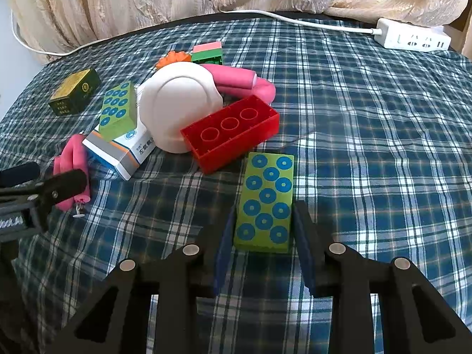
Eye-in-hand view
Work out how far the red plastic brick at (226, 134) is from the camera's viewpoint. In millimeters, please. About 145 mm from the camera.
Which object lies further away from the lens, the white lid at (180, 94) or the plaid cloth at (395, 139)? The plaid cloth lies farther out.
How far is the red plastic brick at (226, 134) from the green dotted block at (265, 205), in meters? 0.056 m
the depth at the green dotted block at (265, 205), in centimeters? It's roughly 11.5 cm from the lens.
